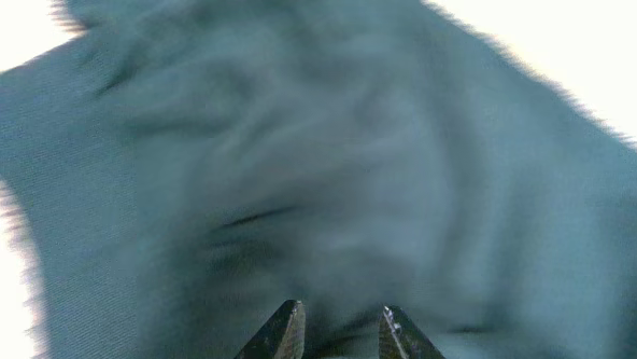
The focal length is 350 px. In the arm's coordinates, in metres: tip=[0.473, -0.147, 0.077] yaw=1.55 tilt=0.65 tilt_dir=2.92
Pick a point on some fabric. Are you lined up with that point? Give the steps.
Fabric: at (270, 151)
Where the gripper would land if lowered vertically: (317, 291)
Offset right in the picture ≈ -0.026 m
Offset up in the picture ≈ 0.071 m
Picture right, in the arm's axes = (cos(yaw), sin(yaw)) = (cos(1.55), sin(1.55)) = (0.021, 1.000)
Picture up, in the arm's axes = (-sin(yaw), cos(yaw)) = (-1.000, 0.021)
Move = offset right * picture right + offset up * picture up = -0.026 * (0.021, 1.000) + 0.071 * (-1.000, 0.021) = (-0.072, -0.025) m
Goal = tip + move = (0.473, -0.147) + (-0.072, -0.025) = (0.401, -0.172) m
Length of the move = sqrt((-0.072)^2 + (-0.025)^2) = 0.076 m
Lined up (within 0.02 m)? 0.076 >= 0.02, so no
